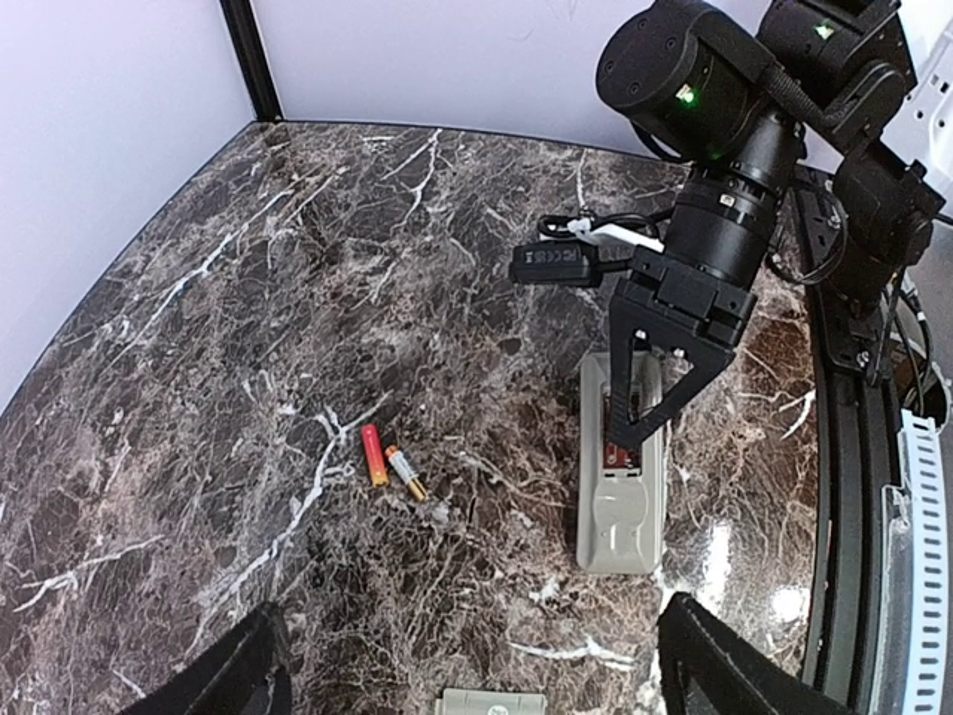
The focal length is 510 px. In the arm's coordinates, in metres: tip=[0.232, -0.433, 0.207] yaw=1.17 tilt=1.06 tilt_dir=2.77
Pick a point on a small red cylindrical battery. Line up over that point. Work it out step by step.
Small red cylindrical battery: at (368, 432)
Going straight down, the gripper lands at: (496, 668)
Gap right in the picture: about -0.078 m
Gap up in the picture: about 0.148 m
Picture right, in the arm's axes = (cos(yaw), sin(yaw)) = (cos(1.17), sin(1.17)) = (0.390, 0.921)
Picture up, in the arm's axes = (-sin(yaw), cos(yaw)) = (-0.921, 0.390)
Move = gap right * picture right + gap up * picture up = -0.078 * (0.390, 0.921) + 0.148 * (-0.921, 0.390) = (-0.167, -0.014) m
Goal = tip + move = (0.232, -0.433) + (-0.167, -0.014) = (0.065, -0.447) m
Distance to move = sqrt((-0.167)^2 + (-0.014)^2) = 0.168 m
Already lined up (within 0.02 m)? 0.168 >= 0.02, so no
